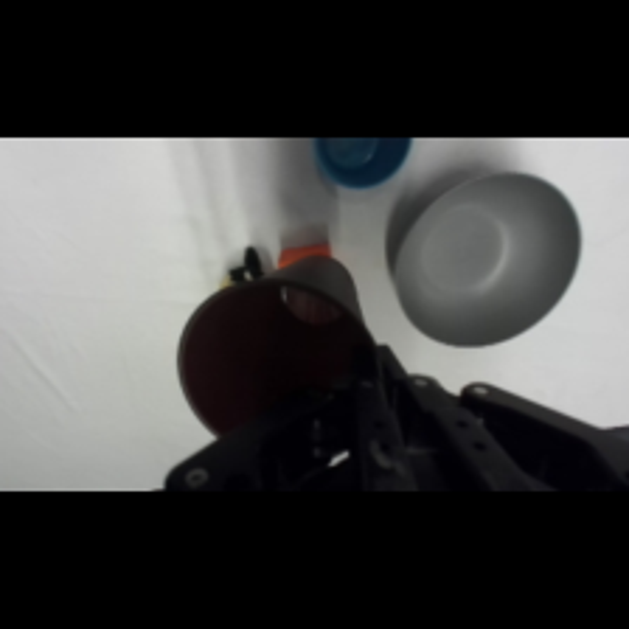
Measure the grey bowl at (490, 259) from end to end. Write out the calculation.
Actual size: about 15.9 cm
Opposite edges: (433, 203), (543, 312)
Size in the image = sqrt((543 - 433)^2 + (312 - 203)^2) = 155 px
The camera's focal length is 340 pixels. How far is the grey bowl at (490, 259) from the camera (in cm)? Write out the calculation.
Depth = focal length * actual size / size in the image = 340 * 15.9 / 155 = 34.9 cm
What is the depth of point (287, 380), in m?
0.202
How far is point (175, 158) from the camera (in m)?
0.348
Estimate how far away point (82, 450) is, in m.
0.495
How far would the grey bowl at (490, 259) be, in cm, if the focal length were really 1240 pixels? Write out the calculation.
Depth = focal length * actual size / size in the image = 1240 * 15.9 / 155 = 127.2 cm
